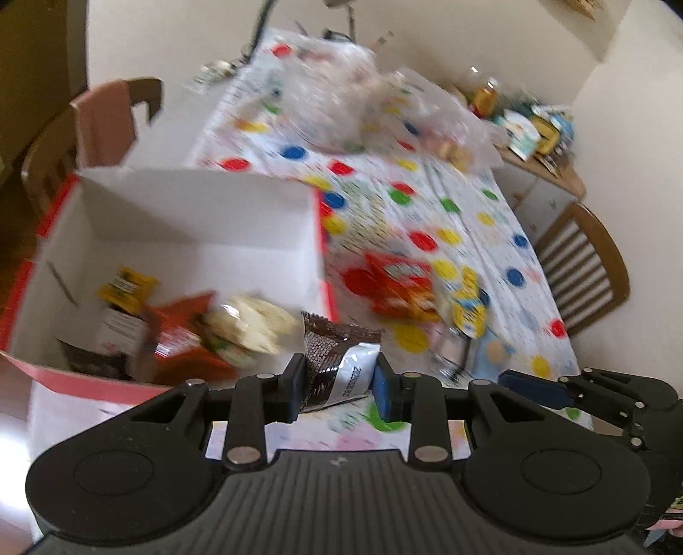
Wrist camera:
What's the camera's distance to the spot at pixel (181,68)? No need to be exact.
~75 centimetres

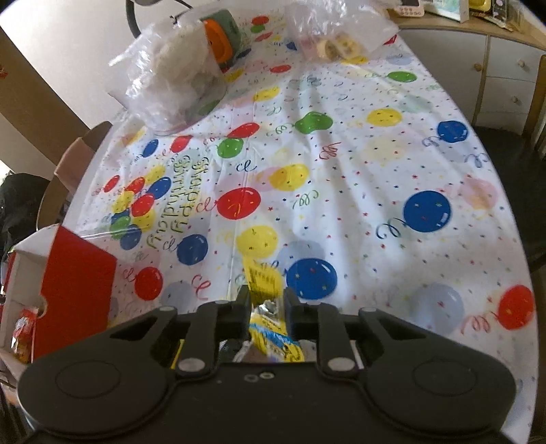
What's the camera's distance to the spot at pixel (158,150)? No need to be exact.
~42 centimetres

